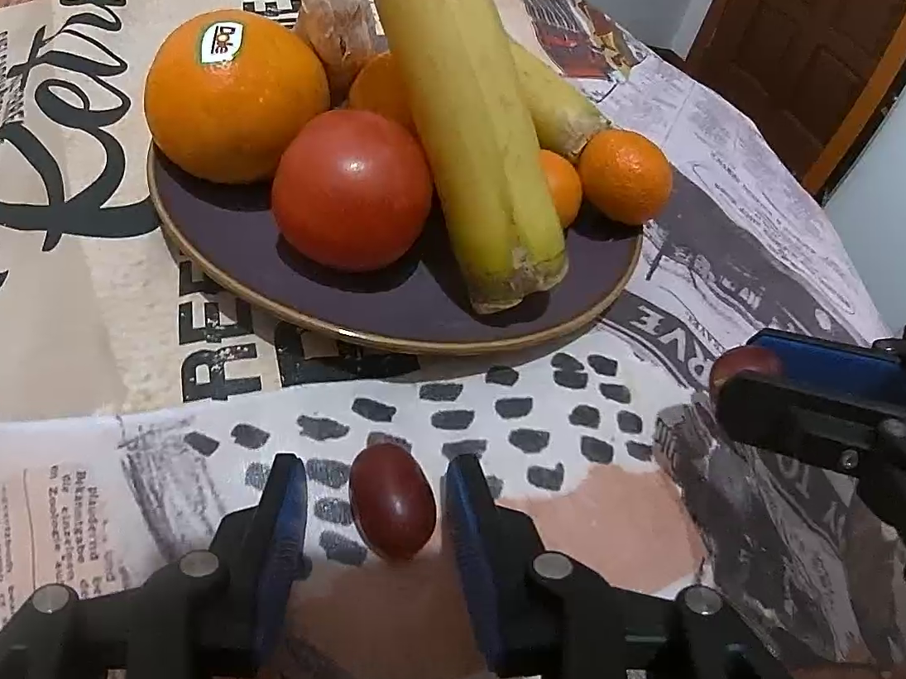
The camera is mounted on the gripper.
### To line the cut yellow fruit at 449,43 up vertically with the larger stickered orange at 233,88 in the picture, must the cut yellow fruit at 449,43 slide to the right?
no

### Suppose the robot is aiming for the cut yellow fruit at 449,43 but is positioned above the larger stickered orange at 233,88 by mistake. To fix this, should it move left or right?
right

